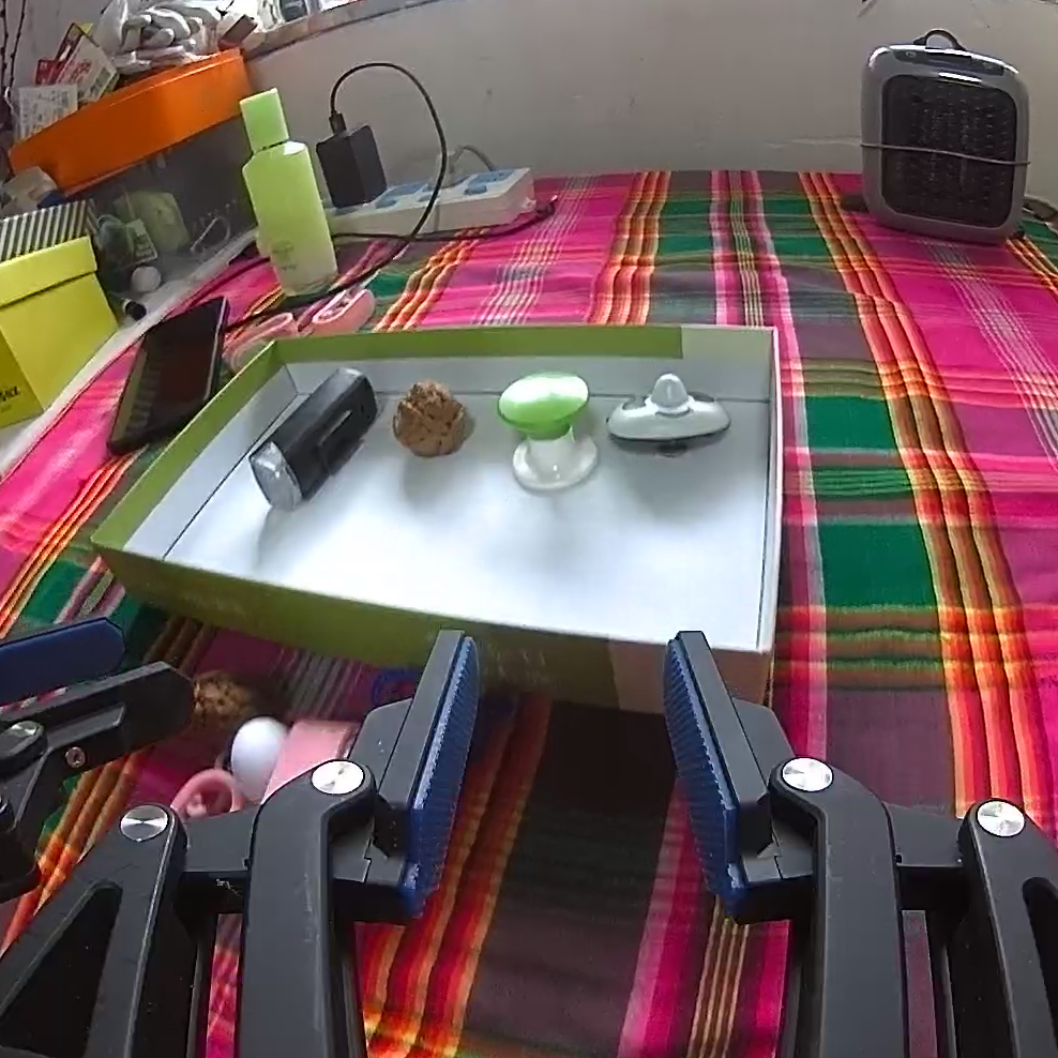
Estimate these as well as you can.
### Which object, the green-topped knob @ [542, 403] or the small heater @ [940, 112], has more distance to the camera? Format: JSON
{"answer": "small heater"}

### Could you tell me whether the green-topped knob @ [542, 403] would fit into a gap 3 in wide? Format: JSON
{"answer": true}

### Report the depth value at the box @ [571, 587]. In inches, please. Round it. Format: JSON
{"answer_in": 8}

